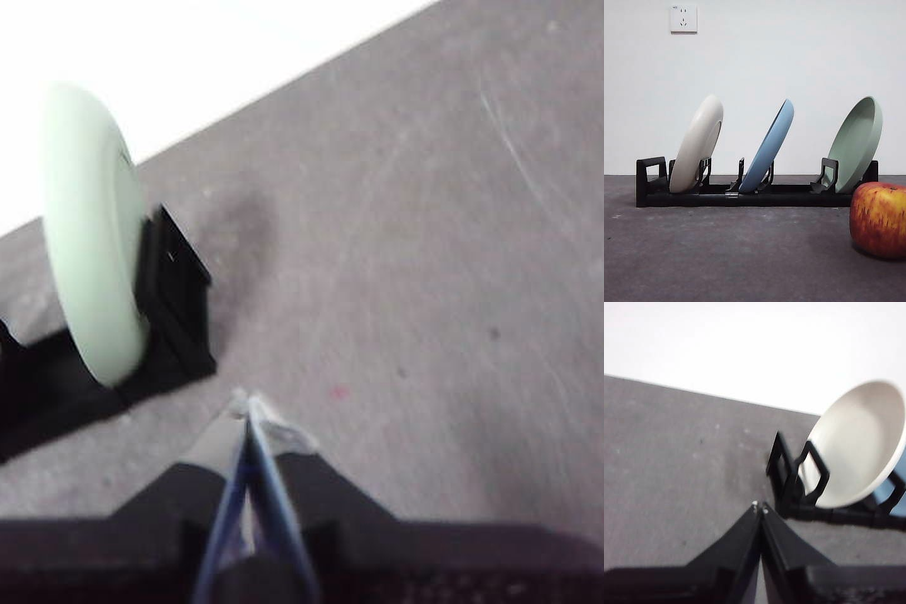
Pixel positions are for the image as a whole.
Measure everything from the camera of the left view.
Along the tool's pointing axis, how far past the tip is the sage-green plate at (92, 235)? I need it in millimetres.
187

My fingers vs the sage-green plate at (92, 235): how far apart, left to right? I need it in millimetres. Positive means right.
-85

